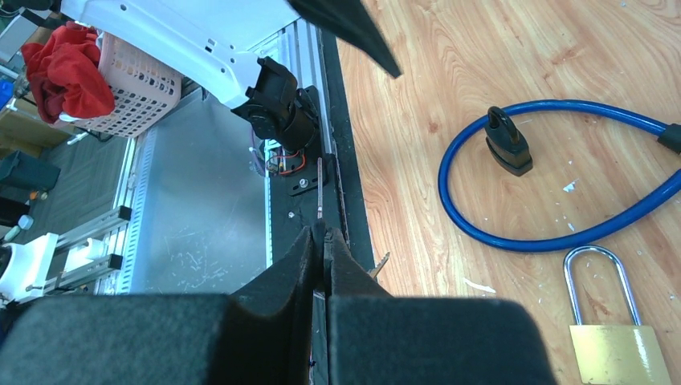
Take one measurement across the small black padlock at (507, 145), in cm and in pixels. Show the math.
True span: about 6.9 cm
Edge pixels: (488, 119), (526, 171)
Span in pixels = sqrt((526 - 488)^2 + (171 - 119)^2) = 64 px
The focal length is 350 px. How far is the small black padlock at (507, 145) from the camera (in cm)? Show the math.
Distance from the camera = focal length * true span / span in pixels = 350 * 6.9 / 64 = 37.7 cm
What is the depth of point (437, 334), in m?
0.032
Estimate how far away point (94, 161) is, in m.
3.007
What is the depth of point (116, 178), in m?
2.662
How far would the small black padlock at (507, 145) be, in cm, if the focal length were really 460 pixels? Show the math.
Distance from the camera = focal length * true span / span in pixels = 460 * 6.9 / 64 = 49.6 cm
